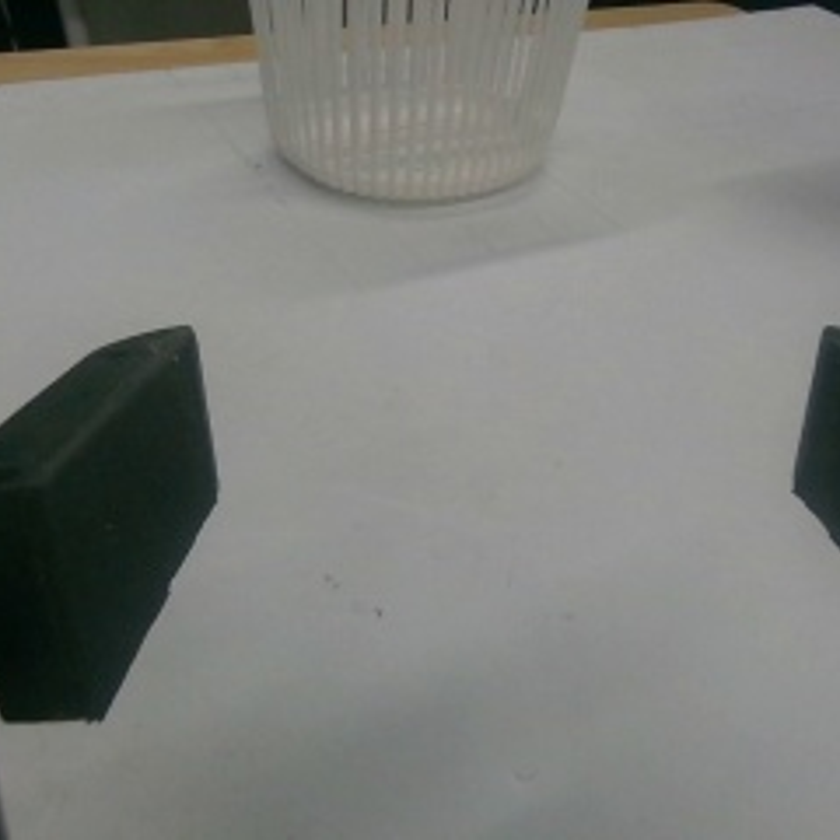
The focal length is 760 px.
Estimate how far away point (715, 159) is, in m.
0.388
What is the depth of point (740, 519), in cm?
20.8
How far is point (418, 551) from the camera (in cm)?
18.8
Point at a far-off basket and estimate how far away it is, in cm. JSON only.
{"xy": [414, 85], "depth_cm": 27.4}
